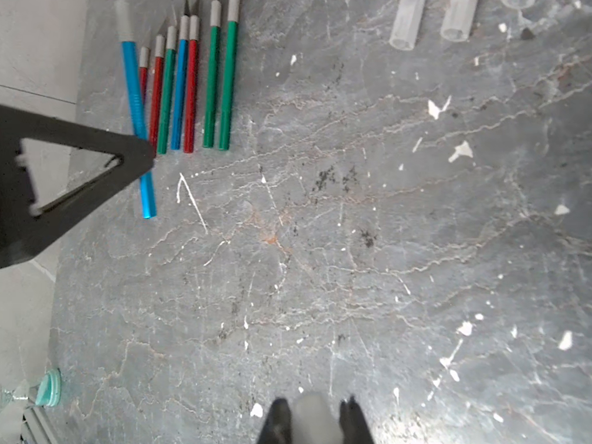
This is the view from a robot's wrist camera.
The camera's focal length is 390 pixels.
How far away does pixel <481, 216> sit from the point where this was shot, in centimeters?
about 16.5 centimeters
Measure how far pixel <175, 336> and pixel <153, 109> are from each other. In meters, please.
about 0.202 meters
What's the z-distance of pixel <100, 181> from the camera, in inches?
about 8.2 inches
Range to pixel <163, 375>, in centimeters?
about 35.9 centimeters
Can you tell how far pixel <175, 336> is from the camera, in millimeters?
about 347 millimeters
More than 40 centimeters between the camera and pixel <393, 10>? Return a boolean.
false
